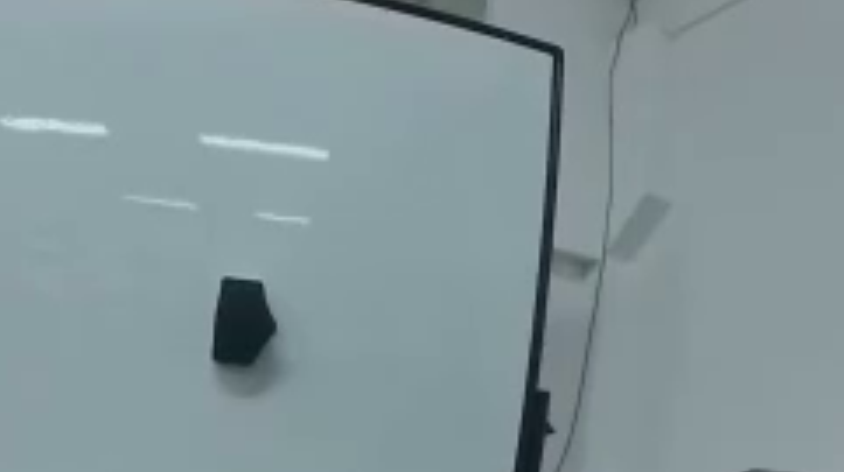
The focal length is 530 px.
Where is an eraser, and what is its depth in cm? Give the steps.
Location: (246, 326)
Edge pixels: (238, 372), (250, 282)
Size in the image = sqrt((250 - 238)**2 + (372 - 282)**2) = 91 px
True size ~ 11.7 cm
Distance from the camera = focal length * true size / size in the image = 530 * 11.7 / 91 = 68.1 cm
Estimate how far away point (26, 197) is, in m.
0.644
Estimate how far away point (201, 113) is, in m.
0.705
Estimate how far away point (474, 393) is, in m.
0.756
